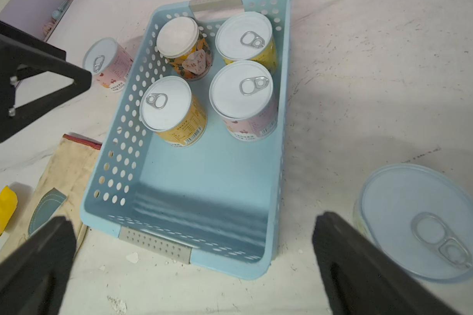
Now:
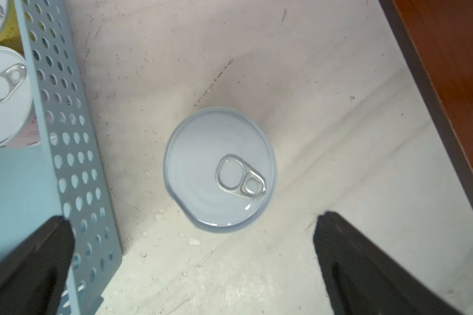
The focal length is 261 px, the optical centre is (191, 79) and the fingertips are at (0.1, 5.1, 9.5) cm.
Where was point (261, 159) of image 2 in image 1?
[470, 235]
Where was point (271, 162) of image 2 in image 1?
out of view
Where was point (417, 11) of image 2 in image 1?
out of view
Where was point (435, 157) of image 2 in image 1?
out of view
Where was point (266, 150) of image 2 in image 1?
out of view
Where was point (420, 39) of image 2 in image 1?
out of view
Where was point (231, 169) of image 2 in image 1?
[432, 226]
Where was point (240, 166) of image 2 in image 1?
[443, 229]
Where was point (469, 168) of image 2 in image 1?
out of view
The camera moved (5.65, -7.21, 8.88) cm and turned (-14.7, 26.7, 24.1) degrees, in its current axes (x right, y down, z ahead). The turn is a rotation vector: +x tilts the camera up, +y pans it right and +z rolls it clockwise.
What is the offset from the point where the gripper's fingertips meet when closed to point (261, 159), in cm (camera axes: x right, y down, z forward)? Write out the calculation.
In image 1: (470, 235)
Lens distortion: small
With the camera's turn undone = (470, 235) rotated by (14.7, -26.7, -24.1) degrees = (294, 63)
Parallax in y = 63 - 159 = -96 px
Pixels from centre = 63 - 79 = -16 px
Depth = (focal length * move down - pixels from centre * move ahead) / parallax = (261 * (-7.21) - (-16) * 8.88) / (-96) = (-1881.81 - (-142.08)) / (-96) = -1739.73 / (-96) = 18.1 cm
Right of the camera ~ 4.9 cm
Down from the camera ~ 5.2 cm
From the fingertips = (right, down, depth) - fingertips = (4.9, 5.2, 18.1) - (0.1, 5.1, 9.5) = (4.8, 0.1, 8.6) cm
Is that point where the fingertips would close? no
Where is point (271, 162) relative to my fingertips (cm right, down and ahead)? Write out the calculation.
In image 1: out of view, so can't triangulate
Depth ~ 17.0 cm
Right of the camera ~ 5.2 cm
Down from the camera ~ 5.0 cm
From the fingertips = (right, down, depth) - fingertips = (5.2, 5.0, 17.0) - (0.1, 5.1, 9.5) = (5.1, -0.1, 7.5) cm
Is that point where the fingertips would close? no
